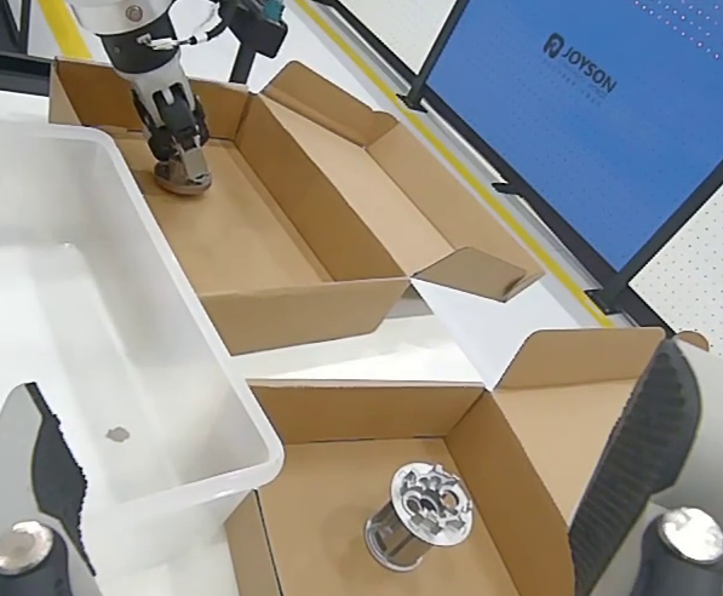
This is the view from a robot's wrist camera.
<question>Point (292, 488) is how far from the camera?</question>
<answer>roughly 14.8 inches</answer>
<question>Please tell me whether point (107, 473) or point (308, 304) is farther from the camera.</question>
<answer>point (308, 304)</answer>
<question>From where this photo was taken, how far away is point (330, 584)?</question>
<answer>roughly 13.3 inches</answer>
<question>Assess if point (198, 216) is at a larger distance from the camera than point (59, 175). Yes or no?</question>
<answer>yes</answer>
